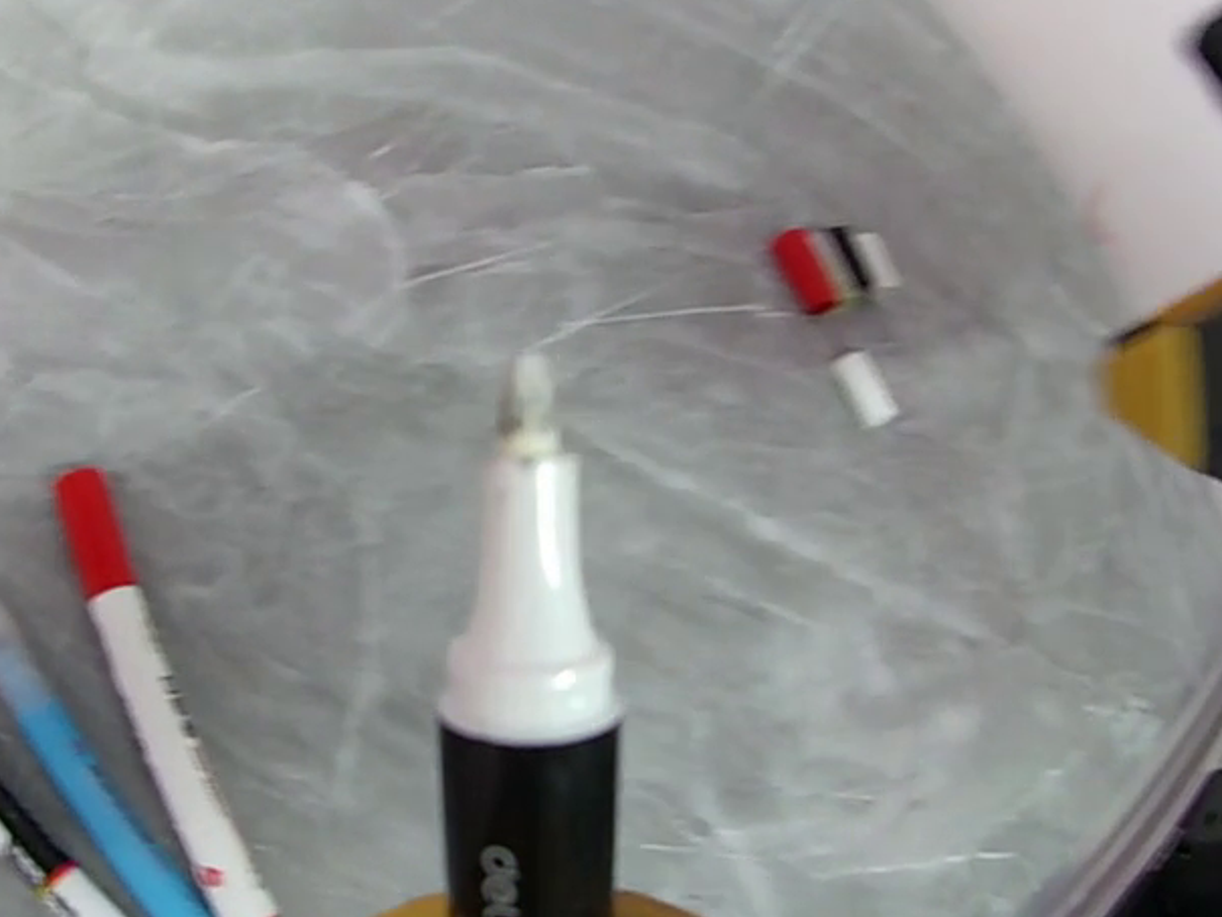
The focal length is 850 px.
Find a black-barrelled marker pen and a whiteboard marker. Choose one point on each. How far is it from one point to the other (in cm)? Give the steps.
Black-barrelled marker pen: pixel (528, 707), depth ≈ 5.8 cm
Whiteboard marker: pixel (219, 861), depth ≈ 20.0 cm
Gap in the image plane ≈ 11.7 cm
Depth gap = 20.0 − 5.8 = 14.2 cm
Straight-line distance = √(gap in the image plane² + depth gap²) = √(11.7² + 14.2²) = 18.4 cm
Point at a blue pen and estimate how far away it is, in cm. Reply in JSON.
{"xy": [158, 887], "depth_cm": 19.4}
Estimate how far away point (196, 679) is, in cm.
22.8
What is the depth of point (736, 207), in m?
0.365
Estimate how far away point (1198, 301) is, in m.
0.211
